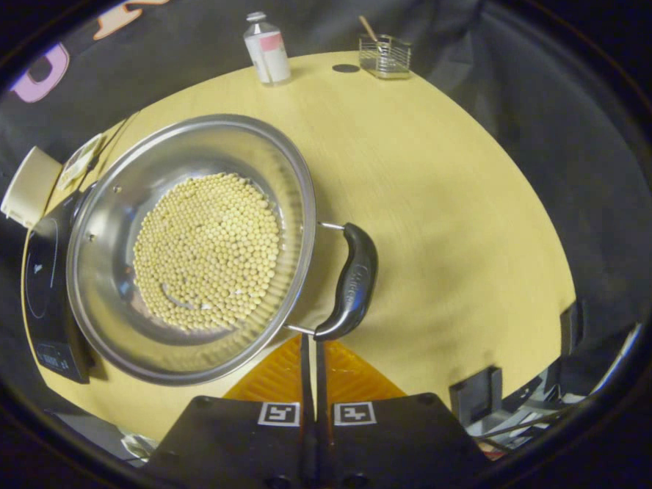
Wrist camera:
How far off is the wooden table seen at (440,216) from whoever took this picture? 0.226 meters
How far away from the viewer does the steel pot seen at (191,245) sit? 0.220 meters
In this picture, how far from the camera is the spot at pixel (182,216)? 0.229 meters
